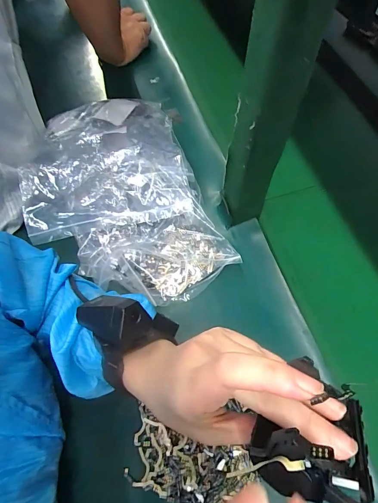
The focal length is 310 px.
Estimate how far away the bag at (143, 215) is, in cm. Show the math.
Edge pixels: (66, 112), (163, 305)
Real size ≈ 32.3 cm
Size in the image = √((163 - 66)² + (305 - 112)²) = 216 px
Distance = focal length · real size / size in the image = 310 · 32.3 / 216 = 46.4 cm
